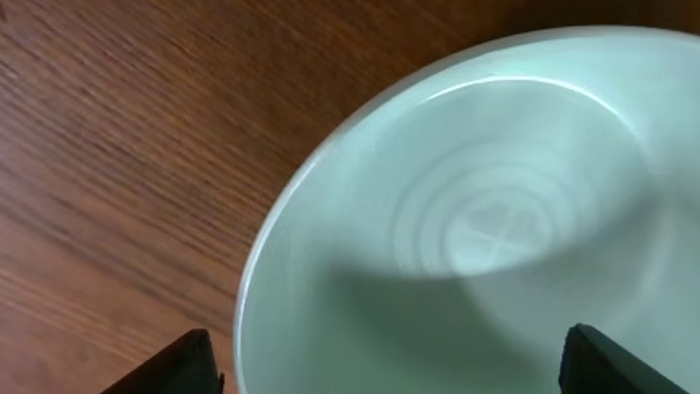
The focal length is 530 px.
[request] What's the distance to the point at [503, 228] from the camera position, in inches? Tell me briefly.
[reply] Looking through the camera, the point at [503, 228] is about 5.5 inches away.
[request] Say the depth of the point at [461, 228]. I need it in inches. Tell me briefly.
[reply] The point at [461, 228] appears at a camera distance of 5.5 inches.
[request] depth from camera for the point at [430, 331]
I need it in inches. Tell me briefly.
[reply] Measured from the camera, the point at [430, 331] is 5.9 inches away.
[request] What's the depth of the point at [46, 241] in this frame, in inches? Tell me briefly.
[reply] From the viewpoint of this photo, the point at [46, 241] is 5.6 inches away.
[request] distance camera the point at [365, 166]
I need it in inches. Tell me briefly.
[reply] The point at [365, 166] has a depth from the camera of 5.1 inches.
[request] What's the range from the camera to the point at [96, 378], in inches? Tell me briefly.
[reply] Seen from the camera, the point at [96, 378] lies at a depth of 6.3 inches.
